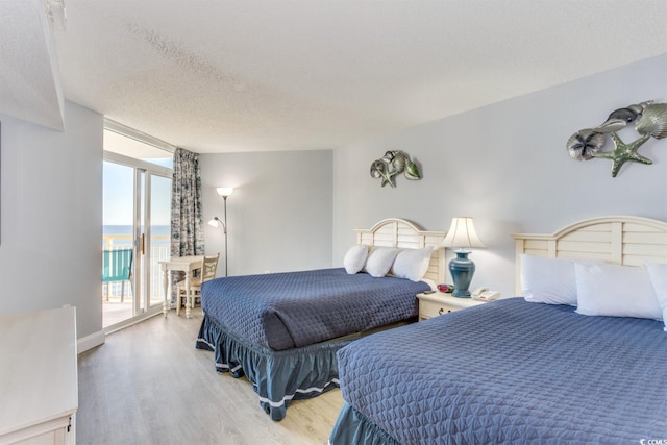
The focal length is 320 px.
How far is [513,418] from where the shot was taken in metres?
0.95

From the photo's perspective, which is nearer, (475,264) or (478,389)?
(478,389)

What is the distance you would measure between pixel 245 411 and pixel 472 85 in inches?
120

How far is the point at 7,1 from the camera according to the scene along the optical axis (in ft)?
3.72

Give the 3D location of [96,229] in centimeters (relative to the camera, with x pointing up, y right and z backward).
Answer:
(-8, -251, -335)

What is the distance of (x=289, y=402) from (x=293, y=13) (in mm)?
2468

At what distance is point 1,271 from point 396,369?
3086mm

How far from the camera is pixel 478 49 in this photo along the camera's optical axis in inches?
81.7

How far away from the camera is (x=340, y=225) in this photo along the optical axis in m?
4.86

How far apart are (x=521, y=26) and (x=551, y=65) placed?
66 cm

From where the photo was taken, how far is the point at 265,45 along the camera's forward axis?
2.01 meters

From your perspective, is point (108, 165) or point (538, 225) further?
point (108, 165)

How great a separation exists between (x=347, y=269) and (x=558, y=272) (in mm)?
2037

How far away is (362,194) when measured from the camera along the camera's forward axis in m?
4.50

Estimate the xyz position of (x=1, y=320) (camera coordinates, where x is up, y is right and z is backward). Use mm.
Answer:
(-511, -1731, -1649)

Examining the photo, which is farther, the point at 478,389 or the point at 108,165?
the point at 108,165

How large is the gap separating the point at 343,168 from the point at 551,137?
9.02ft

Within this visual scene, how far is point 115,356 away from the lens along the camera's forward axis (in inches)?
119

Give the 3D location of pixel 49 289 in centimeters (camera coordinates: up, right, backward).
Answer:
(-60, -255, -284)

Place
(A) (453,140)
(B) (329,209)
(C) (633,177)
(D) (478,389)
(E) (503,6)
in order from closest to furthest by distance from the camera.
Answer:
(D) (478,389)
(E) (503,6)
(C) (633,177)
(A) (453,140)
(B) (329,209)

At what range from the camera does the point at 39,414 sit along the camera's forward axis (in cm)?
87

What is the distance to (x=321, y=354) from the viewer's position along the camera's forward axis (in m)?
2.40

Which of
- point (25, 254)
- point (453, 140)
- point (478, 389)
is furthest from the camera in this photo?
point (453, 140)
